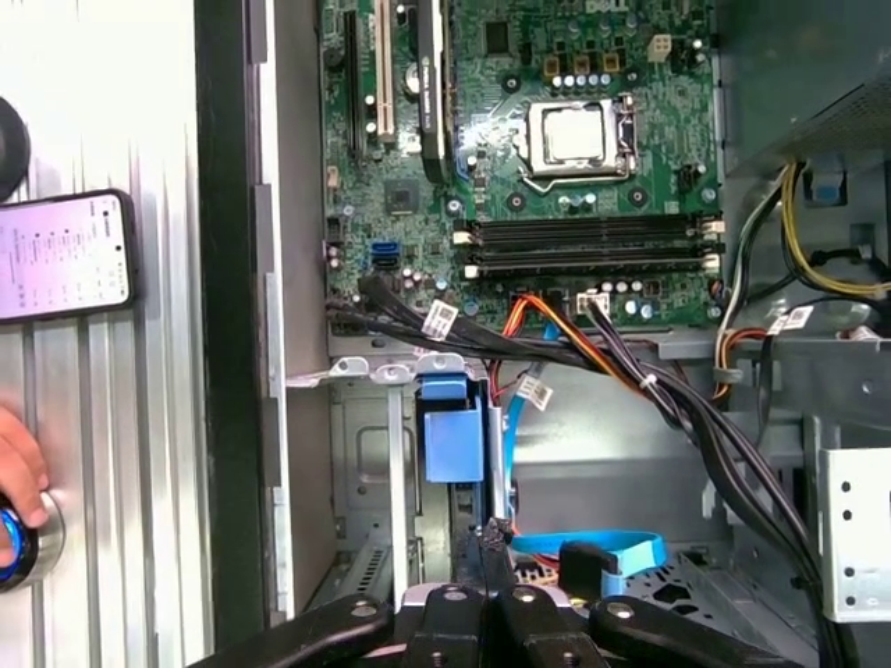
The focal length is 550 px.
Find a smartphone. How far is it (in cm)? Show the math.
Position in the image: (66, 247)
Edge pixels: (60, 197), (72, 316)
Apparent size = √((72 − 60)² + (316 − 197)²) = 120 px
Physical size ≈ 7.9 cm
Distance = focal length × physical size / apparent size = 550 × 7.9 / 120 = 36.2 cm
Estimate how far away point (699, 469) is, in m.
0.353
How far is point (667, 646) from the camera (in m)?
0.098
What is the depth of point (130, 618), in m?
0.370
